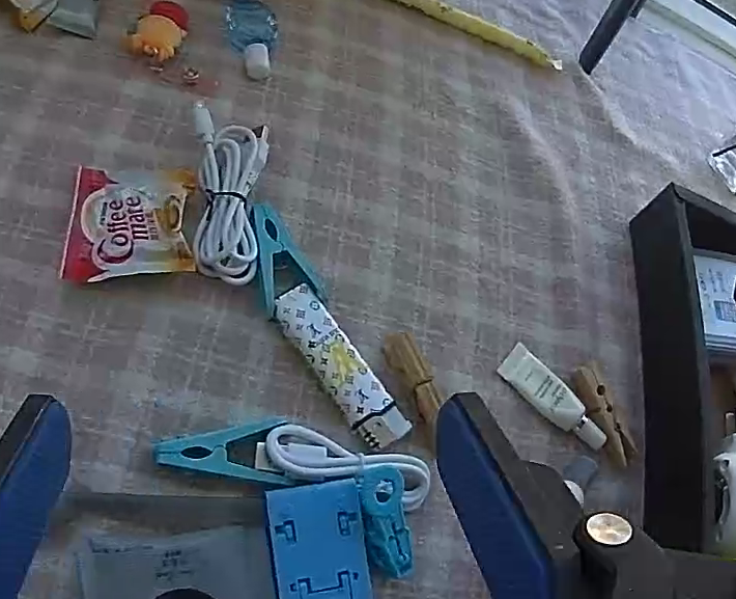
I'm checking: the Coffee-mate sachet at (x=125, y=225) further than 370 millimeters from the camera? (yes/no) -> No.
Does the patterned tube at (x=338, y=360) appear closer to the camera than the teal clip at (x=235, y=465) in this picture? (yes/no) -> No.
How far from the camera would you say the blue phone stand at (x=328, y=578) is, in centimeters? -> 22.5
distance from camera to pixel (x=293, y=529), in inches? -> 8.9
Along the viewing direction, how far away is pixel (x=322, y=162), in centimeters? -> 31.7
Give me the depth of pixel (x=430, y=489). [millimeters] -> 267
